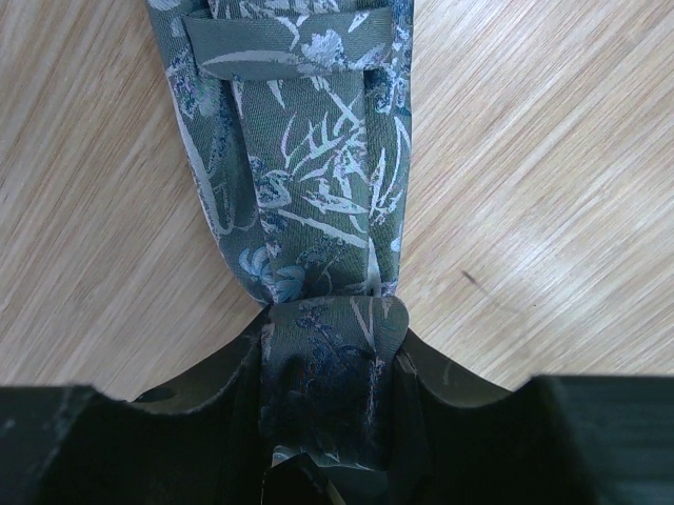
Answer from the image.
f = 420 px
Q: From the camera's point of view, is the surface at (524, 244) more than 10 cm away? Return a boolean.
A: true
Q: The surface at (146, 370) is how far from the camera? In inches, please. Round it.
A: Its depth is about 6 in.
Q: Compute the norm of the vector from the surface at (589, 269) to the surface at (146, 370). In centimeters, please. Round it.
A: Close to 18 cm.
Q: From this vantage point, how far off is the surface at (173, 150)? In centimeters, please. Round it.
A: Approximately 12 cm.
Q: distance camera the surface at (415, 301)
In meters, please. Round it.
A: I'd estimate 0.16 m.
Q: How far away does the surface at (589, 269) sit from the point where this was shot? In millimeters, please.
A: Close to 168 mm.
